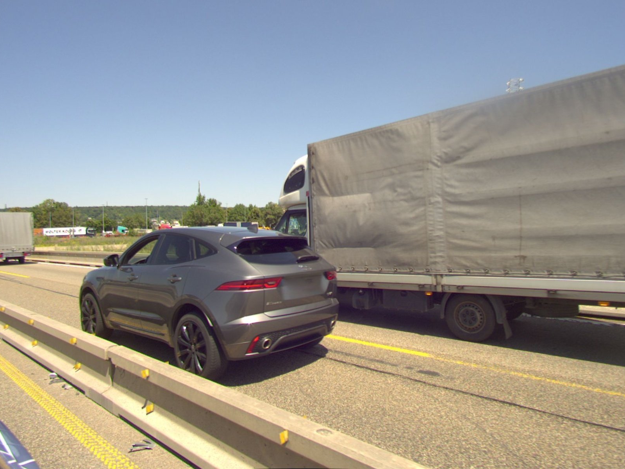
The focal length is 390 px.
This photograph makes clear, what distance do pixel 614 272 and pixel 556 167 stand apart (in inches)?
50.5

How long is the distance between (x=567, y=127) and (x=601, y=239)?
4.24ft

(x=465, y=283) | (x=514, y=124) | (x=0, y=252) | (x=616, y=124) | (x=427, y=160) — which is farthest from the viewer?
(x=0, y=252)

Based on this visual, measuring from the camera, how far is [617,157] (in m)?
4.29

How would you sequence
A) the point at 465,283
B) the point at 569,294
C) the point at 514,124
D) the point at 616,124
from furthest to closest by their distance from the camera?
the point at 465,283, the point at 514,124, the point at 569,294, the point at 616,124

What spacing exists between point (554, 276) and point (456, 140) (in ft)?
6.77

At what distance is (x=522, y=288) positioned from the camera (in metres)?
4.89

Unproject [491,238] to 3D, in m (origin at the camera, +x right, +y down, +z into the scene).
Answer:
(2.33, 0.05, 5.11)

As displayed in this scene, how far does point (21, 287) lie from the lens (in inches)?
497

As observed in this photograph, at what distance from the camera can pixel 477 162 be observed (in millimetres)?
5155

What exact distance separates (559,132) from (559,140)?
0.09 m

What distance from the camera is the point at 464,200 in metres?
5.28

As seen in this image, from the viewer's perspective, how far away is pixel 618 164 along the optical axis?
14.1ft

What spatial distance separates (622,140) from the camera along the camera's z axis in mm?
4247

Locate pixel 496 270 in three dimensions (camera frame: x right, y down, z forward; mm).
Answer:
(2370, 452, 5054)

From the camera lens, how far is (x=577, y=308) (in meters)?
5.23

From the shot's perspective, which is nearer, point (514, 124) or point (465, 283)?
point (514, 124)

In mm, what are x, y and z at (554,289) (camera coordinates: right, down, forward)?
(2871, 638, 4688)

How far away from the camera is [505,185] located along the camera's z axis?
5.00 metres

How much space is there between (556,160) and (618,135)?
608 millimetres

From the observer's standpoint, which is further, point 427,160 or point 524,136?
point 427,160

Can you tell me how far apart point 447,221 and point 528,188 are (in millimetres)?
1042
